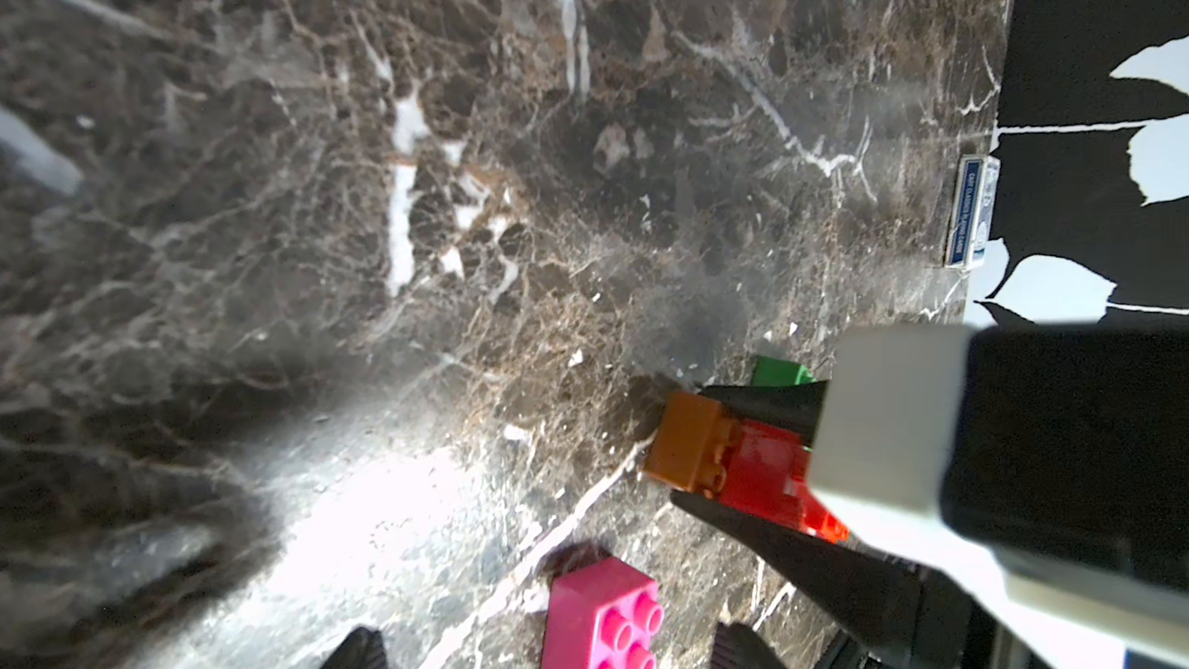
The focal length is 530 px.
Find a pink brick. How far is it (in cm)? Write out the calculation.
Position in the image: (604, 600)
Edge pixels: (547, 628), (650, 642)
Size in the image = √((650 - 547)² + (642 - 628)²) = 104 px
True size ≈ 3.4 cm
Distance from the camera = focal length · true size / size in the image = 530 · 3.4 / 104 = 17.3 cm
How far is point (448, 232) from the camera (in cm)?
12.3
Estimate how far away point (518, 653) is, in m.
0.163
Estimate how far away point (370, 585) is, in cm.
12.3
